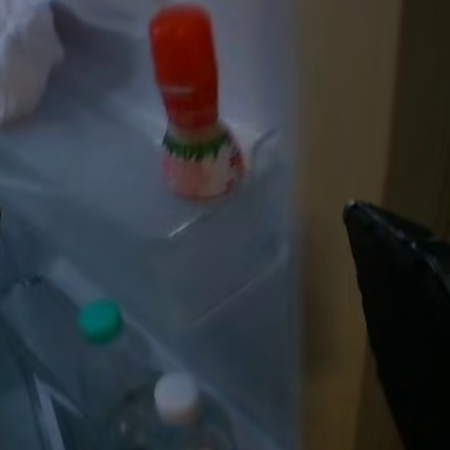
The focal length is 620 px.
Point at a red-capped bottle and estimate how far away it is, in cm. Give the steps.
Location: (203, 156)
Edge pixels: (187, 4), (206, 197)
Size in pixels = √((206 - 187)² + (197 - 4)²) = 194 px
Actual size ≈ 7.9 cm
Depth = focal length · actual size / size in pixels = 620 · 7.9 / 194 = 25.2 cm
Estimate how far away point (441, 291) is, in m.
0.08
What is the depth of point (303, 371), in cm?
27.1
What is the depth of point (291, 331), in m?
0.26
